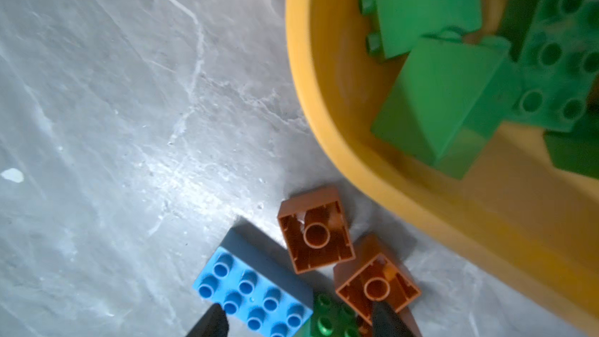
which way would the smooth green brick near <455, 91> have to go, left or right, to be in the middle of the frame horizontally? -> left
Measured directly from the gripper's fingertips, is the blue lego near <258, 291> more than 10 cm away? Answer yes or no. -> no
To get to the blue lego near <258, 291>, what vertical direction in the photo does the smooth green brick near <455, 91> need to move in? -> down
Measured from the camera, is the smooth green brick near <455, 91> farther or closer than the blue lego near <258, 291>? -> closer
